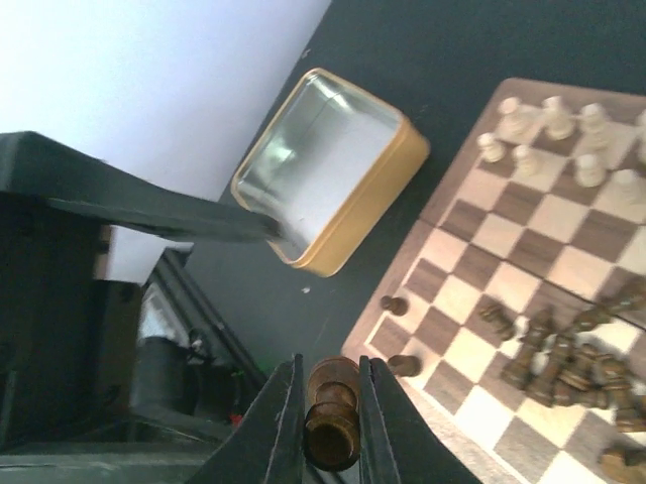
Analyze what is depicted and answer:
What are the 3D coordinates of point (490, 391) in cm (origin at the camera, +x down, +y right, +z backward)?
(10.5, 12.1, -27.6)

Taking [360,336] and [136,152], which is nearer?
[360,336]

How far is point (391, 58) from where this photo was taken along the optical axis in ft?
1.541

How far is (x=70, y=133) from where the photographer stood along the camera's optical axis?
0.523 meters

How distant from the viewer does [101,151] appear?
1.818ft

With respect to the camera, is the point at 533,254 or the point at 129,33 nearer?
the point at 533,254

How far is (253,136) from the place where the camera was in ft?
2.242

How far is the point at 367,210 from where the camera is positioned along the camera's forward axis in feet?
1.292

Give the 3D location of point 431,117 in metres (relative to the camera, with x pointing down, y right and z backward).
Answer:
(-0.130, 0.116, -0.407)

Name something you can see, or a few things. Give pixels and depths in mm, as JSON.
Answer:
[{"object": "gold-rimmed tray", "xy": [333, 171], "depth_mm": 478}]

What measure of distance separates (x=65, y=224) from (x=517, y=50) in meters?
0.398

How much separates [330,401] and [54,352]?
105 millimetres

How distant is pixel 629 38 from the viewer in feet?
1.009

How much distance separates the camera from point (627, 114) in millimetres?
272

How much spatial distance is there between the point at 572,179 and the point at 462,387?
171 mm

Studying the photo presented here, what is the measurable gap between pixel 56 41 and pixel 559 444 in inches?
25.15

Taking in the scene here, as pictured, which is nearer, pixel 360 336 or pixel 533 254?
pixel 533 254

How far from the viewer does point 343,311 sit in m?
0.407
